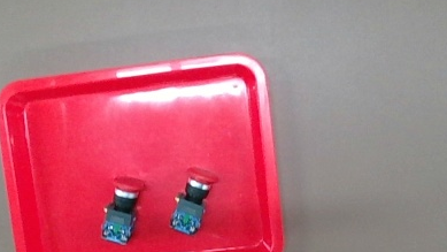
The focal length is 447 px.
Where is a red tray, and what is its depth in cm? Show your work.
Pixel: (227, 105)
Edges: (5, 190), (276, 159)
Size in the image = √((276 − 5)² + (190 − 159)²) = 273 px
Actual size ≈ 33.6 cm
Distance from the camera = focal length × actual size / size in the image = 447 × 33.6 / 273 = 55.0 cm
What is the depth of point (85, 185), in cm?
57.6
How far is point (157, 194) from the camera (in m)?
0.573
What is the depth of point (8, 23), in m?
0.561
